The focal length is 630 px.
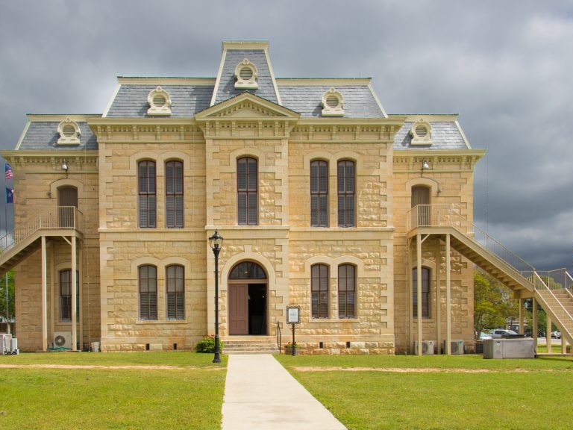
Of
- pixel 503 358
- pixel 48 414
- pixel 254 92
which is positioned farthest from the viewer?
pixel 254 92

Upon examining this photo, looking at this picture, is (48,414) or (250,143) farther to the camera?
(250,143)

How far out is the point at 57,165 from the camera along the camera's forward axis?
89.9 ft

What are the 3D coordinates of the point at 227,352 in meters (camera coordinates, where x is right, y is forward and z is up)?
(-2.27, 24.18, -5.27)

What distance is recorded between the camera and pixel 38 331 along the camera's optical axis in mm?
26680

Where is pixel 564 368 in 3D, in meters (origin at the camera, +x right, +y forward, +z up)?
(8.38, 19.69, -4.63)

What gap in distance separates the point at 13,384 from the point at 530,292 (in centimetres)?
2037

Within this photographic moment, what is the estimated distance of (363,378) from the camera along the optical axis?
52.2 ft

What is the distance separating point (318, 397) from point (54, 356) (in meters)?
13.0

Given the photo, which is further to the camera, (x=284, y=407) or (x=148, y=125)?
(x=148, y=125)

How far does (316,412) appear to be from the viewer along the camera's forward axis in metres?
11.1

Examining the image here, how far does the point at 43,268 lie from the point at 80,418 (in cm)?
1649

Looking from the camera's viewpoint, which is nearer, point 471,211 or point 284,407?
point 284,407

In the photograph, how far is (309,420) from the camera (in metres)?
10.4

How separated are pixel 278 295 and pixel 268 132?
262 inches

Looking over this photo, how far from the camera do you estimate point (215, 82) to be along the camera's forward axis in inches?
1091

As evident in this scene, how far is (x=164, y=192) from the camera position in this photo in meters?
26.2

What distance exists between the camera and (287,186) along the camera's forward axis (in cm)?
2609

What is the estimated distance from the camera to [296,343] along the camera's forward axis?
25488 millimetres

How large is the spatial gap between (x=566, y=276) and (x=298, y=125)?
12276 mm

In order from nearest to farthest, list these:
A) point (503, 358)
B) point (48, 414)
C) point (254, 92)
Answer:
point (48, 414)
point (503, 358)
point (254, 92)

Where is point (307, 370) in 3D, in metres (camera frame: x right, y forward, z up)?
(0.59, 18.38, -4.49)

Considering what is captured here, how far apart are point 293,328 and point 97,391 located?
12.0 metres
